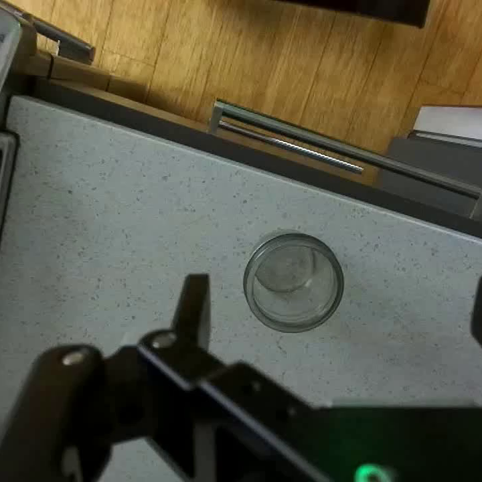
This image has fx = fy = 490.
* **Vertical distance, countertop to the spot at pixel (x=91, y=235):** 0 cm.
